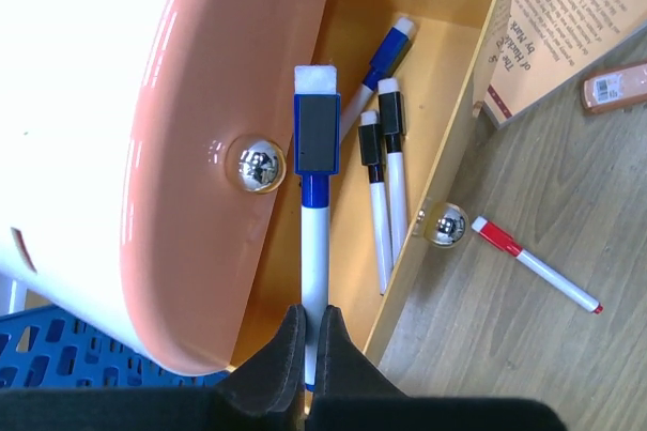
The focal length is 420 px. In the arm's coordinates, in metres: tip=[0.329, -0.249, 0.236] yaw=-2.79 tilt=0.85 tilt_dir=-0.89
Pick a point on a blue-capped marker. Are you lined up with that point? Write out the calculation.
Blue-capped marker: pixel (395, 45)
Spot straight below the gripper: (387, 278)
Error right in the image ≈ 0.005 m
Error up in the image ≈ 0.130 m
Image right, in the arm's axes = (cos(yaw), sin(yaw)) = (cos(-2.79), sin(-2.79)) = (-0.939, -0.344)
Image up, in the arm's axes = (-sin(yaw), cos(yaw)) = (0.344, -0.939)
Move = error right · image right + error up · image up = 0.005 · (-0.939, -0.344) + 0.130 · (0.344, -0.939) = (0.040, -0.124) m
New position = tip + move = (0.329, -0.249) + (0.040, -0.124) = (0.369, -0.373) m
Length of the move = √(0.040² + (-0.124)²) = 0.130 m
Lined up (within 0.02 m)? 0.130 ≥ 0.02, so no
